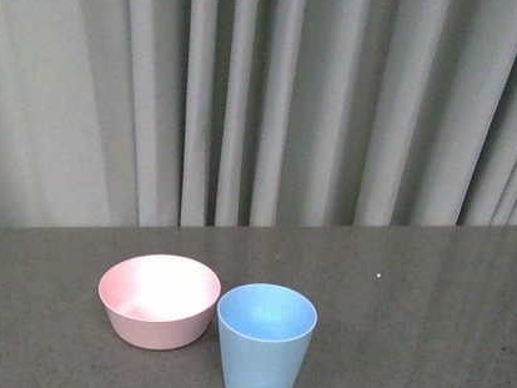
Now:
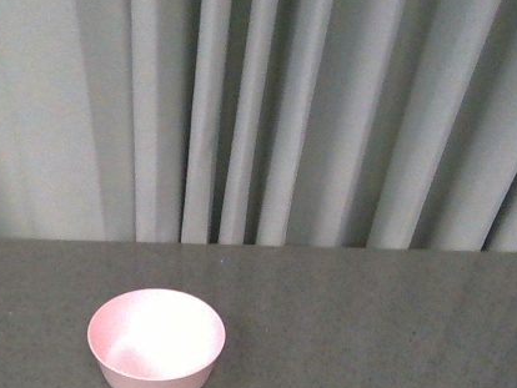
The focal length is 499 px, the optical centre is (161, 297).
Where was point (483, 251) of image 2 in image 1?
[458, 225]
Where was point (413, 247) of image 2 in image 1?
[394, 223]
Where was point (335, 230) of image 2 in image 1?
[321, 210]
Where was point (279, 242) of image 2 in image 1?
[270, 223]
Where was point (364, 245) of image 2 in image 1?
[350, 223]
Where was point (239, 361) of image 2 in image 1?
hidden
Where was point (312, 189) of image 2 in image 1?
[298, 172]
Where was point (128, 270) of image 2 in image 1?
[132, 249]
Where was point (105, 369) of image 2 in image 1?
[115, 318]
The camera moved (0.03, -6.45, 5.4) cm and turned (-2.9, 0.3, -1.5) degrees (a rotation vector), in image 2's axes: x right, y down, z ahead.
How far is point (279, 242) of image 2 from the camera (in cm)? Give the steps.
Match in image 1: (270, 223)
Lens distortion: small
With the camera's turn undone = (270, 223) rotated by (2.9, -0.3, 1.5) degrees = (270, 200)
Disparity in y = 200 - 242 = -42 px
Pixels from centre = 200 - 297 = -97 px
Depth = (focal length · move down - pixels from centre · move ahead) / disparity = (499 · (-6.45) - (-97) · 5.4) / (-42) = (-3218.55 - (-523.8)) / (-42) = -2694.75 / (-42) = 64.2 cm
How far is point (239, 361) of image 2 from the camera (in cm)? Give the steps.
Match in image 1: hidden, so can't triangulate
Depth by eye ≈ 47.4 cm
